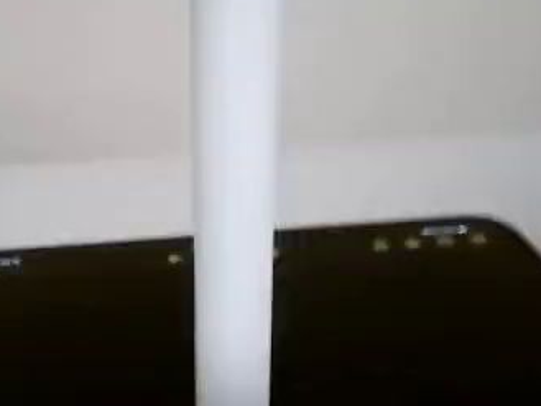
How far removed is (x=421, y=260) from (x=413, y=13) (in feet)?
0.58

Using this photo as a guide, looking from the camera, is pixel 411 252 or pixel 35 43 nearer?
pixel 411 252

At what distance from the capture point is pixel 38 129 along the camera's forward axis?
1.096 feet

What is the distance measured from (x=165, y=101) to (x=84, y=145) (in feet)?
0.19

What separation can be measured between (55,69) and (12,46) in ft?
0.09

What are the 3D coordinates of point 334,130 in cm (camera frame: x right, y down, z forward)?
(3.6, -4.3, 36.0)

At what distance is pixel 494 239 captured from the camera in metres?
0.23

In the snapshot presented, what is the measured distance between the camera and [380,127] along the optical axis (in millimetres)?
363

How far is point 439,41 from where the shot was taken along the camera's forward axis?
1.152ft

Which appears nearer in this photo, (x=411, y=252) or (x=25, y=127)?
(x=411, y=252)

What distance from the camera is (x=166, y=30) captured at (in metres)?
0.33

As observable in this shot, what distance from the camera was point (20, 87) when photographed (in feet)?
1.07

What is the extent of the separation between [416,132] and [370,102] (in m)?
0.03

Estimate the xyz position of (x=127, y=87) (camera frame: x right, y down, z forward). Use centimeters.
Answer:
(-8.4, -6.9, 33.3)

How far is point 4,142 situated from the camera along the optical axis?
1.095 ft

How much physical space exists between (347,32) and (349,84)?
29mm

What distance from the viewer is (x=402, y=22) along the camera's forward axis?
1.136ft

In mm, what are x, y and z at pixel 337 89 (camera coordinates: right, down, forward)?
(37, -65, 352)

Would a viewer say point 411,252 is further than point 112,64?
No

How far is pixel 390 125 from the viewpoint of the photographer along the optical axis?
363 millimetres

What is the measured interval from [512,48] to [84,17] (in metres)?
0.23
